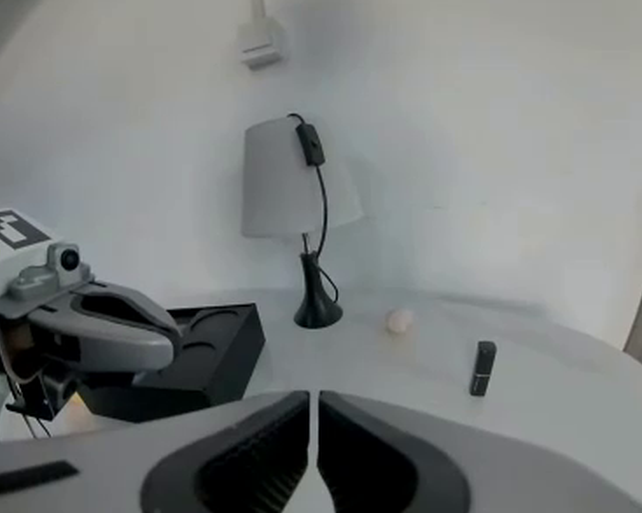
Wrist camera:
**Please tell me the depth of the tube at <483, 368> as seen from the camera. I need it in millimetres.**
The tube at <483, 368> sits about 271 mm away.

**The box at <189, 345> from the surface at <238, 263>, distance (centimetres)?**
35.4 cm

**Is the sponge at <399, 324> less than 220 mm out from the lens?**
No

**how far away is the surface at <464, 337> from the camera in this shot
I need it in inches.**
Estimated at 15.8 in.

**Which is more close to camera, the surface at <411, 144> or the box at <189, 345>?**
I'd say the box at <189, 345>.

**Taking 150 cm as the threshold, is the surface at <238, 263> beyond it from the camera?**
No

